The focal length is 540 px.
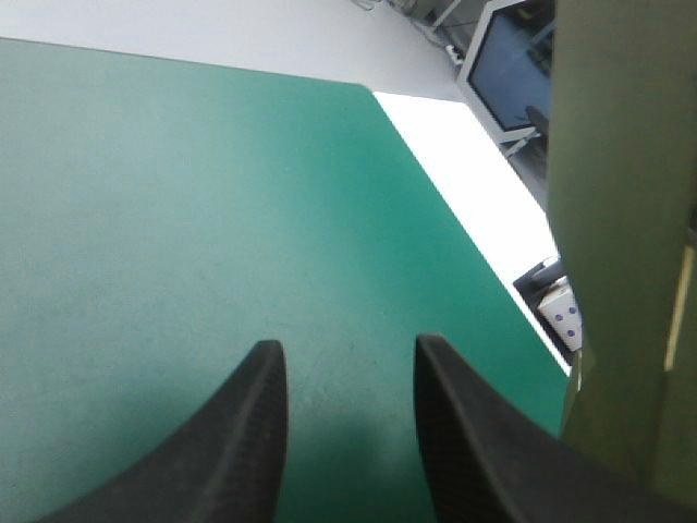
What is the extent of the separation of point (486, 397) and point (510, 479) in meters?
0.02

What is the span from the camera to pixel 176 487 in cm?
6.6

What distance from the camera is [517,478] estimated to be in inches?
2.58

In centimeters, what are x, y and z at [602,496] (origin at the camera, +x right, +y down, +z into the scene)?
(2.9, 2.9, 6.1)

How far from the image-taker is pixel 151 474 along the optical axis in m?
0.07

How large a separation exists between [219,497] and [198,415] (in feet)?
0.08

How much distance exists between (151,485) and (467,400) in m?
0.05

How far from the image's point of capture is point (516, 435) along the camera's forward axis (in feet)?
0.25

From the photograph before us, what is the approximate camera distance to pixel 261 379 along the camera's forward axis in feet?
0.32

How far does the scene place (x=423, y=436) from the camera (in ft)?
0.36

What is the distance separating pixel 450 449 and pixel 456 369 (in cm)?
1.4

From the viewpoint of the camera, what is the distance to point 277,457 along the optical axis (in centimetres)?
10.3

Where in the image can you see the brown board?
(621, 218)

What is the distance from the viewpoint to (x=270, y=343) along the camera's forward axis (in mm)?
113

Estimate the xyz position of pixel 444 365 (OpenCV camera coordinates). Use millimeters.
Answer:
(18, 24, 99)
